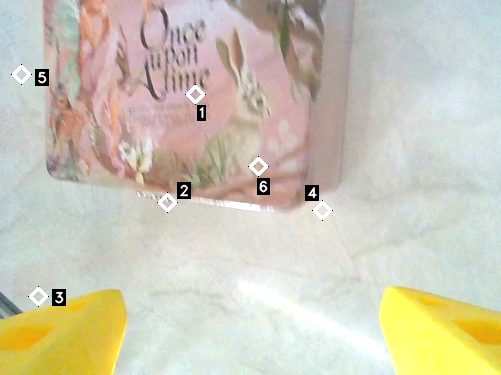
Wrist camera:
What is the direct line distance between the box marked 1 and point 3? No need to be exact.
Approx. 19 inches
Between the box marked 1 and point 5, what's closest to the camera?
The box marked 1
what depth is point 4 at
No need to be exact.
Approx. 9 inches
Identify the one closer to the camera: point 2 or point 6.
Point 6
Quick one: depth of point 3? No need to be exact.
Approx. 19 inches
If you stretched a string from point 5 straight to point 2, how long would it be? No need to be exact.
Approx. 13 inches
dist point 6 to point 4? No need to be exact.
Approx. 4 inches
